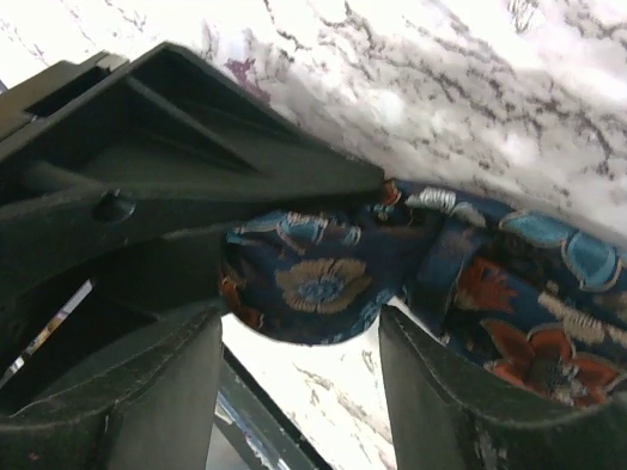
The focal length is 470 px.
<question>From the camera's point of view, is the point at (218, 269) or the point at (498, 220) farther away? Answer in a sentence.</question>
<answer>The point at (218, 269) lies farther out.</answer>
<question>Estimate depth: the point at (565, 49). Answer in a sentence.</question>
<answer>It's roughly 4.1 inches from the lens.</answer>
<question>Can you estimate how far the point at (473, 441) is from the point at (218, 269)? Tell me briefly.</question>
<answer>Around 4.5 inches.</answer>
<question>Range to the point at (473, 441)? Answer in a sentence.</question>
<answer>It's about 2.3 inches away.</answer>
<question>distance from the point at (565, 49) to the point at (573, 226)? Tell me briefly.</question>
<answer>About 1.6 inches apart.</answer>
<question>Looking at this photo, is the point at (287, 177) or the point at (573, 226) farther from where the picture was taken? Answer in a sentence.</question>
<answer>The point at (287, 177) is more distant.</answer>
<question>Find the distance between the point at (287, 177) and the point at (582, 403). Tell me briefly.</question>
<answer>Somewhere around 4.0 inches.</answer>
